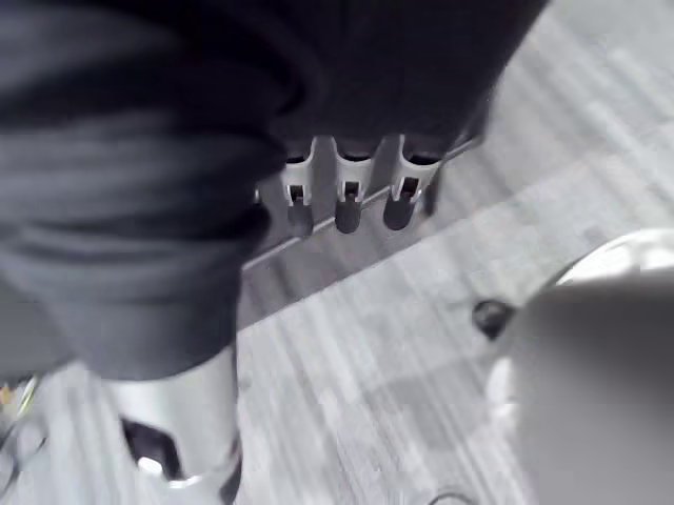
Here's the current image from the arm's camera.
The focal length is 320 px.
point x=423, y=141 camera range:
9 centimetres
point x=358, y=321 depth value:
63 centimetres
point x=349, y=89 camera distance:
6 centimetres
point x=360, y=297 camera range:
64 centimetres
depth reading for point x=504, y=312:
55 centimetres
point x=191, y=368 distance to camera:
6 centimetres
